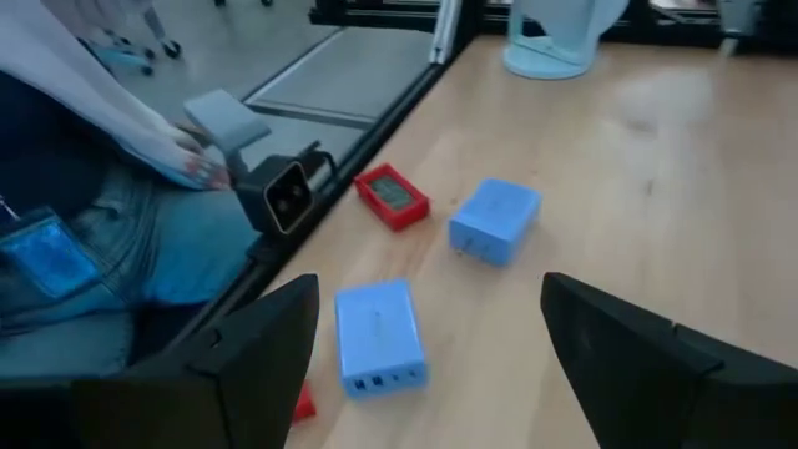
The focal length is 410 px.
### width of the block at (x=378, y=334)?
0.044 m

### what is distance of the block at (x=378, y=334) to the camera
0.220 m

